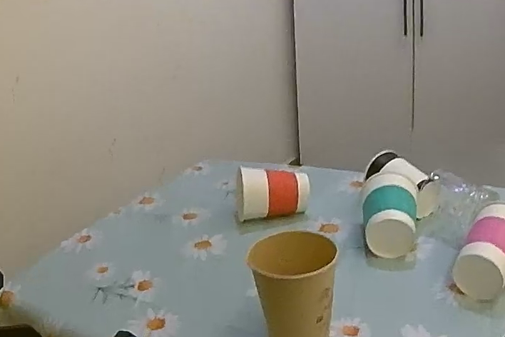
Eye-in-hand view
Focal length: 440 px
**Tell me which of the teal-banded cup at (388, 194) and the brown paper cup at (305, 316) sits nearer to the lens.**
The nearer one is the brown paper cup.

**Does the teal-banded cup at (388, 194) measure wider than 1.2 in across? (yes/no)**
yes

